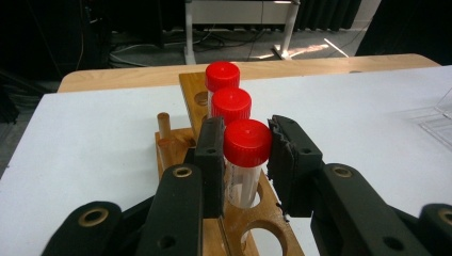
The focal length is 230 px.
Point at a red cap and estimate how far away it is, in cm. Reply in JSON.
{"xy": [246, 146], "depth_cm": 8.6}
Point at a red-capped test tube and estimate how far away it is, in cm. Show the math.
Position in the image: (231, 98)
Opposite edges: (211, 106), (251, 106)
Apparent span = 251 - 211 = 40 px
True span ≈ 1.7 cm
Depth = focal length · true span / apparent span = 230 · 1.7 / 40 = 9.8 cm
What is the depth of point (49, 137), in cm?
26.1
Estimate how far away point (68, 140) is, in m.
0.26
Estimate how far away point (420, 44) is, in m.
1.18
